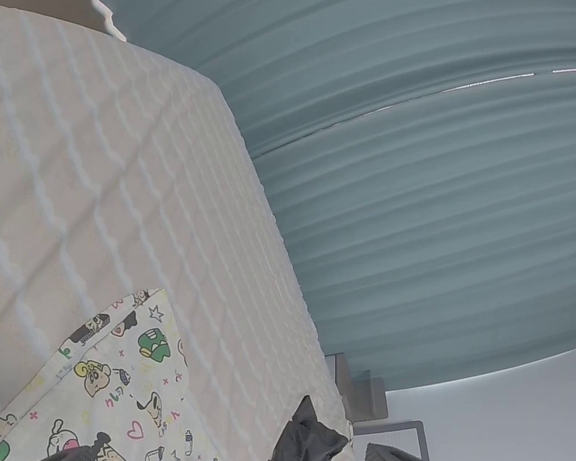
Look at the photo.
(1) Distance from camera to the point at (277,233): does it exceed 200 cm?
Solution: nope
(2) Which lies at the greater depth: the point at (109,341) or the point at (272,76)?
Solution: point at (272,76)
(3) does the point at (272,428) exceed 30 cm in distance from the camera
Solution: yep
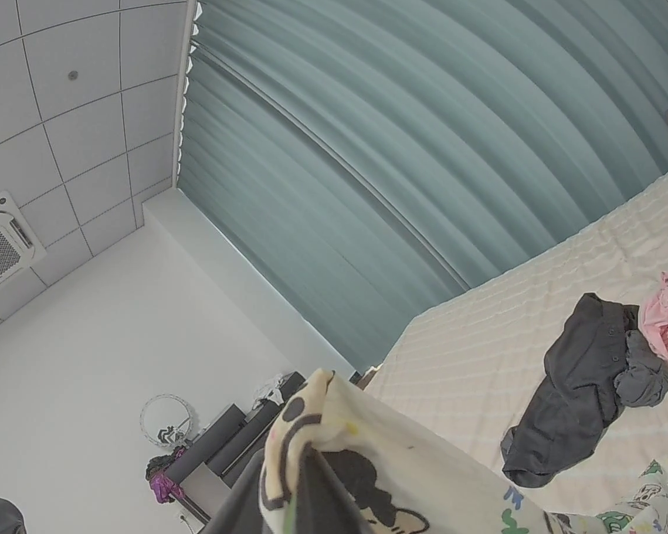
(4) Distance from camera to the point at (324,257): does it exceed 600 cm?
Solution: nope
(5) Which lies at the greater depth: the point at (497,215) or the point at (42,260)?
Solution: point at (42,260)
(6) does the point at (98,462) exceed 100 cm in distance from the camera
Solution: yep
